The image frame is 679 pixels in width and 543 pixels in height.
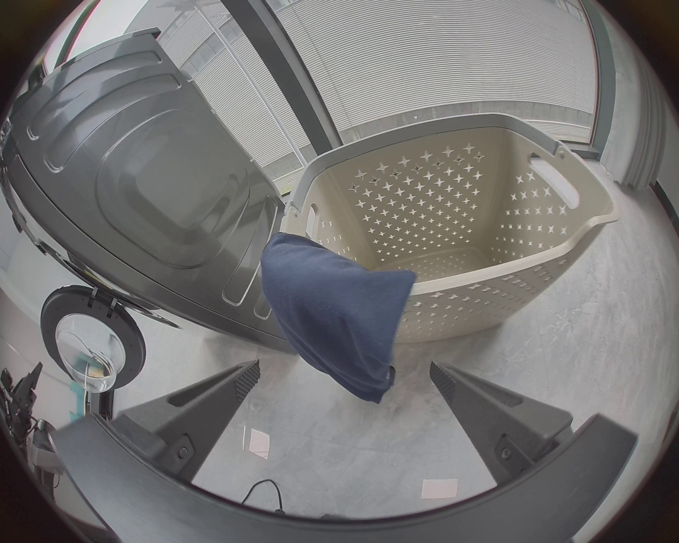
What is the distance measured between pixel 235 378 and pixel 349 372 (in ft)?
0.347

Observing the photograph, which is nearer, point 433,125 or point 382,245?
point 433,125

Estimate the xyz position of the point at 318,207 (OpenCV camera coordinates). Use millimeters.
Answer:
(-36, -103, 289)

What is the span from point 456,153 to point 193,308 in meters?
0.499

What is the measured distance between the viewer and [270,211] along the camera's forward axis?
43.7 cm

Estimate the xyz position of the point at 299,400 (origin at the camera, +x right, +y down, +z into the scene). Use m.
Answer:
(-0.108, 0.344, 0.419)

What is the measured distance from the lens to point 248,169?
1.226ft

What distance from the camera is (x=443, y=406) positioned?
0.296 meters

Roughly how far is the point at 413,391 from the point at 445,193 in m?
0.416

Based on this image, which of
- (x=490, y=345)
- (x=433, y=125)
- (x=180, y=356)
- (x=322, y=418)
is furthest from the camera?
(x=180, y=356)

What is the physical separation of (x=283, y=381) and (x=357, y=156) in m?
0.573

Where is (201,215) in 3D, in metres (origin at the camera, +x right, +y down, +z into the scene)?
(-0.238, -0.095, 0.263)

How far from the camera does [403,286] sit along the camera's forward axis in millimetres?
114

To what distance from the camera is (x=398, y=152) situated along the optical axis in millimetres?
261

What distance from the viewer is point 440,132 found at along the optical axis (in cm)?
22.6

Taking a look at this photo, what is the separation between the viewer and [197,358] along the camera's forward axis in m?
0.648

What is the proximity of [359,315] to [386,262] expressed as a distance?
420 millimetres

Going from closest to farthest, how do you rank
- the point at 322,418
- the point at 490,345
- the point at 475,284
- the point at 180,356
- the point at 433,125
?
the point at 475,284
the point at 433,125
the point at 490,345
the point at 322,418
the point at 180,356

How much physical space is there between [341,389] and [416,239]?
1.348 ft

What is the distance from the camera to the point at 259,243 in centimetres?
39.4

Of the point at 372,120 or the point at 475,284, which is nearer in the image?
the point at 475,284

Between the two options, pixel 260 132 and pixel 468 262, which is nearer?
pixel 468 262

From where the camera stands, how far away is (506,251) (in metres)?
0.309
